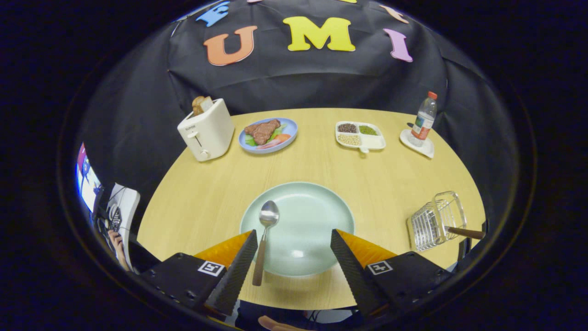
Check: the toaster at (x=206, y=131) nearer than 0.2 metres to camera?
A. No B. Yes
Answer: A.
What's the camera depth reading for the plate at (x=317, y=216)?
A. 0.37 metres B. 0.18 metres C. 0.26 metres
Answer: C.
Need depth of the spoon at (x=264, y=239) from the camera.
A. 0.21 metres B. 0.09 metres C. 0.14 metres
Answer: A.
